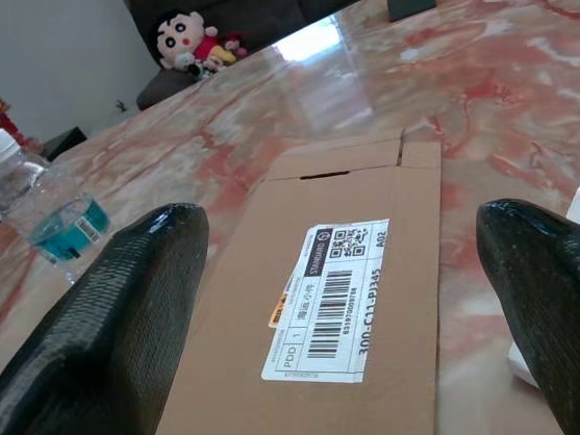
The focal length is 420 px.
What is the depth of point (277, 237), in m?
0.275
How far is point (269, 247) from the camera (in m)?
0.270
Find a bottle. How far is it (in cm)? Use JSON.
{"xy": [32, 196], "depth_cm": 28.6}
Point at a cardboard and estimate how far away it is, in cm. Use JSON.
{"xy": [386, 179], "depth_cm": 28.2}
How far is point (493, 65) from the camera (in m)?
0.367
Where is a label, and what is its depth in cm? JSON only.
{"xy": [322, 338], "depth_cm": 19.9}
